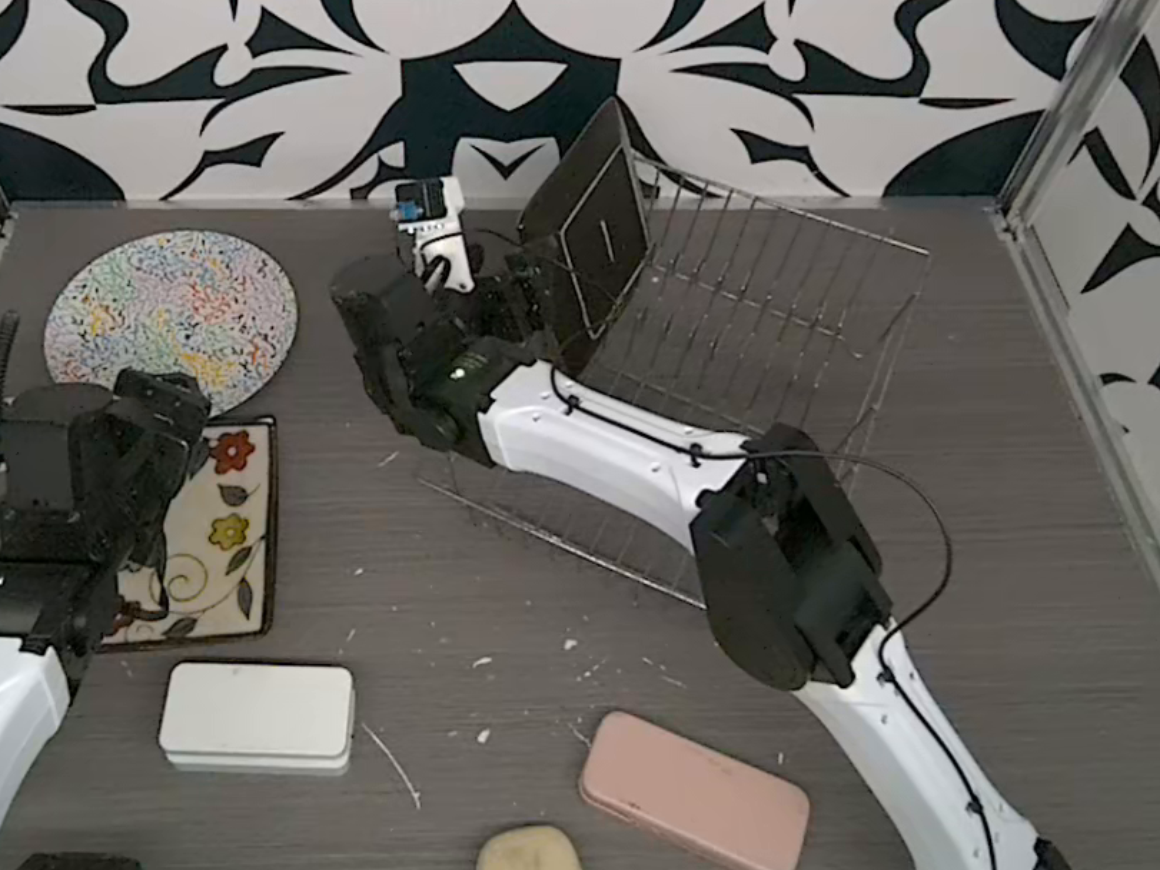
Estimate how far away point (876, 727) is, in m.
0.62
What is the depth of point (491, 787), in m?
0.84
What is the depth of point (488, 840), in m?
0.78
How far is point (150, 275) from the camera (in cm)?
116.7
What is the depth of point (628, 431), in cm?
66.3
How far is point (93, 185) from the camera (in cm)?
125.1
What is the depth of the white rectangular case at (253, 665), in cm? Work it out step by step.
Actual span ≈ 14.5 cm
Opposite edges: (160, 670), (346, 660)
Apparent span = √((346 − 160)² + (670 − 660)²) = 186 px
Focal length ≈ 1080 px
Depth = focal length × actual span / apparent span = 1080 × 14.5 / 186 = 84.2 cm
